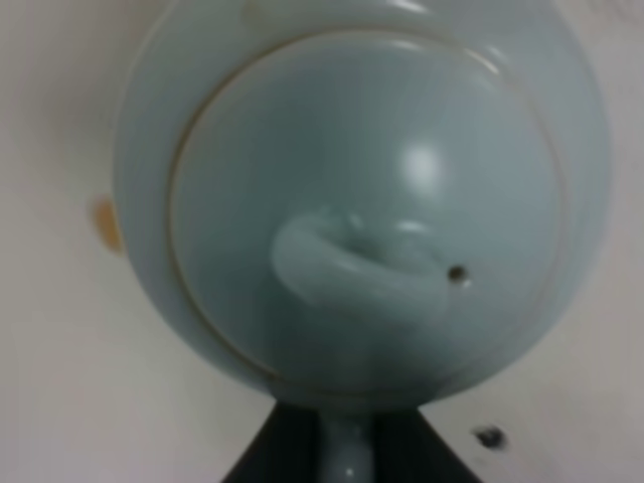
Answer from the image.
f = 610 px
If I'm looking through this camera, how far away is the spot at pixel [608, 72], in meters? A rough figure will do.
approximately 0.20 m
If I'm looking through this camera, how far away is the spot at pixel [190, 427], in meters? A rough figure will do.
approximately 0.27 m
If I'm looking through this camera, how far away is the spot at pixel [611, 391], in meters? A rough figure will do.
approximately 0.22 m
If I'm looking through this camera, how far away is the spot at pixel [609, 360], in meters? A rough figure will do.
approximately 0.21 m
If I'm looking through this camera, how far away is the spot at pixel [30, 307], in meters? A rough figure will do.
approximately 0.29 m
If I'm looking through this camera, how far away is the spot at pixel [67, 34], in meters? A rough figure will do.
approximately 0.25 m
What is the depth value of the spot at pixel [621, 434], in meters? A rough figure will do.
approximately 0.22 m
